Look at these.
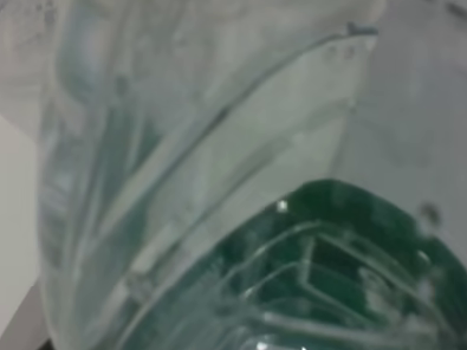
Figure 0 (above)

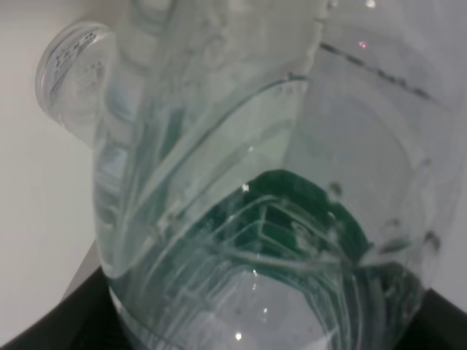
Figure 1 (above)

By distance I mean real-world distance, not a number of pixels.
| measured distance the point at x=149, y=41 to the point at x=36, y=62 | 5.9 cm. |
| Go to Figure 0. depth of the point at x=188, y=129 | 24.8 cm. |
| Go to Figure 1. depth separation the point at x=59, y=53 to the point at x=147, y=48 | 3.2 cm. |
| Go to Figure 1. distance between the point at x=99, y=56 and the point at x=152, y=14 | 3.4 cm. |
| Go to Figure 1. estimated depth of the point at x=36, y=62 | 18.7 cm. |
